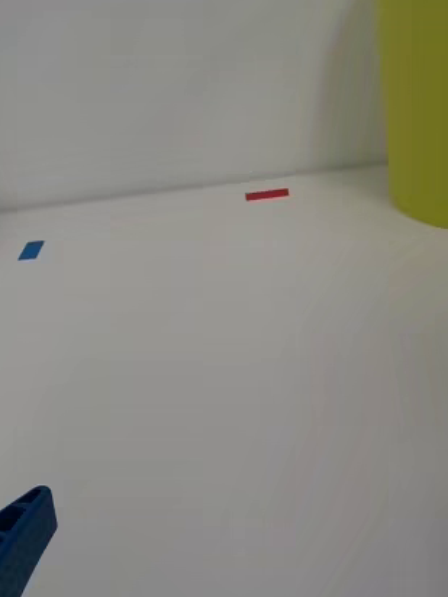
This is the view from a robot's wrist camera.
Prompt: Give the depth of the spot at pixel x=355, y=575 relative to the camera. No need to be exact. Tell me briefly.
Response: Roughly 25 cm from the viewpoint.

Prompt: Who is nearer to the camera, the spot at pixel x=335, y=109 or the spot at pixel x=364, y=448? Tell me briefly.
Response: The spot at pixel x=364, y=448.

Prompt: I'd like the distance from the camera to the spot at pixel x=422, y=76. No need to be exact. Tell me briefly.
Response: Maybe 42 cm.

